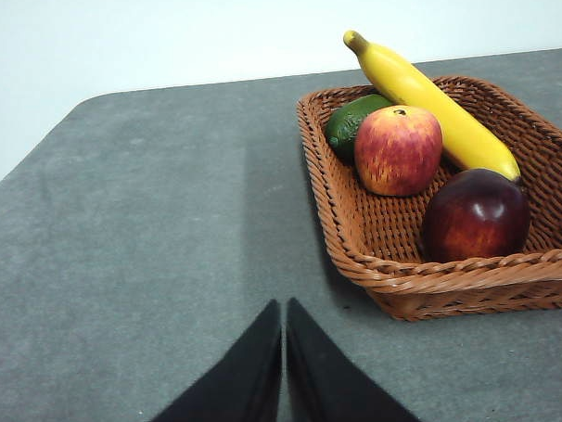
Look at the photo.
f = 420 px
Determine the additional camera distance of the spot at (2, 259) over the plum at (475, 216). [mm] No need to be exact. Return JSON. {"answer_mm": 99}
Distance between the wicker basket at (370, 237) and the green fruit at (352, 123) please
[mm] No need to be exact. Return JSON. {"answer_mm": 118}
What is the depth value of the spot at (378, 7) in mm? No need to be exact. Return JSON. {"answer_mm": 647}
